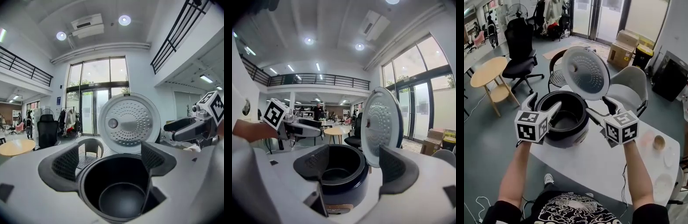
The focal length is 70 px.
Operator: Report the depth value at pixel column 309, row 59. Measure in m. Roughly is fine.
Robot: 4.6 m.
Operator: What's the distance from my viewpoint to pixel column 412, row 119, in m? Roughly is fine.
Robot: 1.9 m.
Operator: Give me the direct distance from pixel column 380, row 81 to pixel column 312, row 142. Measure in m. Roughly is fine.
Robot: 5.0 m.
